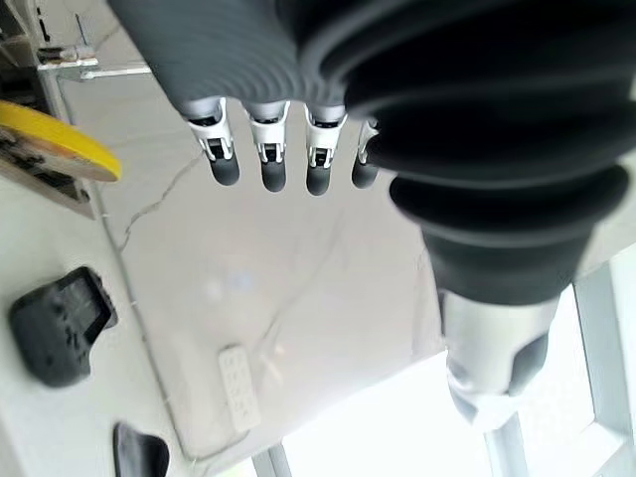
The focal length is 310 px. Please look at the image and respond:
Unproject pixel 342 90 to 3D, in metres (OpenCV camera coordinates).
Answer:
(0.004, -0.040, 0.076)

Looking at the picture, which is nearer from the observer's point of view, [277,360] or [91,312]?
[91,312]

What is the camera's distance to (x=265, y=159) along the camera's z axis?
0.502 feet

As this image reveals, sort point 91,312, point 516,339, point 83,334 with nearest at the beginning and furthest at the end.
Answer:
point 516,339 < point 83,334 < point 91,312

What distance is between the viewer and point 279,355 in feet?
2.831

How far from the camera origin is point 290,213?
88.4 cm

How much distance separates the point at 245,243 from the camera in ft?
2.731

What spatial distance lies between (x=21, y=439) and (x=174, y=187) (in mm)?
649

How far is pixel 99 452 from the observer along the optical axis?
1.105 feet

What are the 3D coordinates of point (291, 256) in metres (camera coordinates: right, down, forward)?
(-0.095, 0.005, 0.881)

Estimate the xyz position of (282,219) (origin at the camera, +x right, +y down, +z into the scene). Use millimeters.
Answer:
(-119, -102, 874)

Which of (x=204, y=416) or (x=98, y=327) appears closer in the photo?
(x=98, y=327)

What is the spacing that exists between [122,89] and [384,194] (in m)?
0.757

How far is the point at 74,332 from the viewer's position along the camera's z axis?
28.3 cm

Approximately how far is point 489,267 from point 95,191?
840 mm

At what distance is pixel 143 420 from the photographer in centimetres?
53.6

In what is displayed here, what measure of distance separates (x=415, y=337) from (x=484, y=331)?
1.007 meters

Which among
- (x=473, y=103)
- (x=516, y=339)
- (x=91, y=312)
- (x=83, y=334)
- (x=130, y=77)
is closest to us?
(x=473, y=103)

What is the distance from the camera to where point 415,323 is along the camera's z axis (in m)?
1.046

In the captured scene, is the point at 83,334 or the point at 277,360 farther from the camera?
the point at 277,360

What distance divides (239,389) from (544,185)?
867 millimetres

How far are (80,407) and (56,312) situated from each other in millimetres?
125

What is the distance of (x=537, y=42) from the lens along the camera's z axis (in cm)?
4.6
